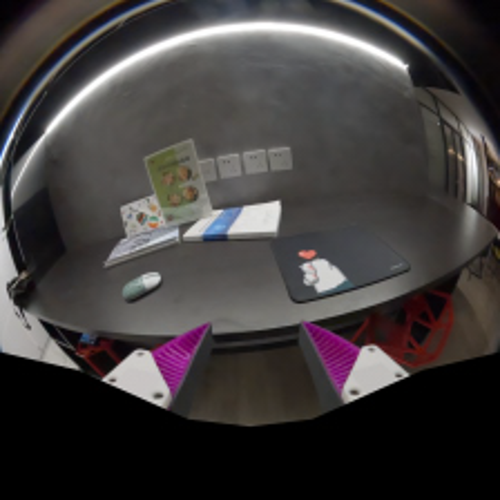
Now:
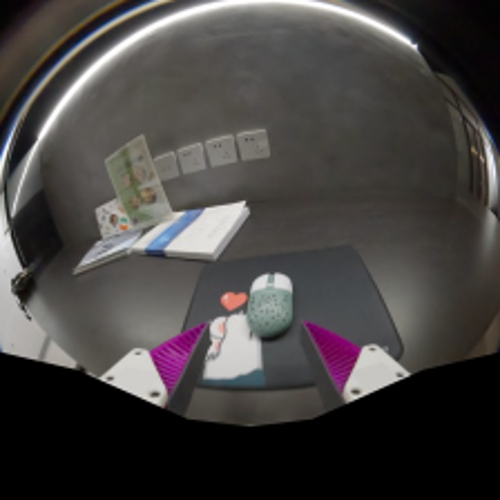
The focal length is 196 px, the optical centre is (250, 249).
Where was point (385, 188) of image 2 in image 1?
[371, 191]
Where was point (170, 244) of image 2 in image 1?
[230, 229]
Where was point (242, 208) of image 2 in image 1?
[278, 205]
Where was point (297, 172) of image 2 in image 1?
[311, 181]
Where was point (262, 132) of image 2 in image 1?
[287, 150]
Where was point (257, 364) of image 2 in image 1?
[344, 278]
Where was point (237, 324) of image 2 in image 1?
[320, 263]
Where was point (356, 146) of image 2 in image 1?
[351, 161]
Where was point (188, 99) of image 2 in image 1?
[229, 115]
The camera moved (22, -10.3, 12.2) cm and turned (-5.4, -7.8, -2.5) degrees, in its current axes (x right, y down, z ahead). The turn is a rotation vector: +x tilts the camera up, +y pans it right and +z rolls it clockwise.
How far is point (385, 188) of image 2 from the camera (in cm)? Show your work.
Match in image 1: (371, 191)
Lens distortion: too large to triangulate
Depth by eye ~ 54.6 cm
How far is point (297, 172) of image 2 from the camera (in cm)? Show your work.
Match in image 1: (311, 181)
Lens distortion: too large to triangulate
Depth by eye ~ 56.6 cm
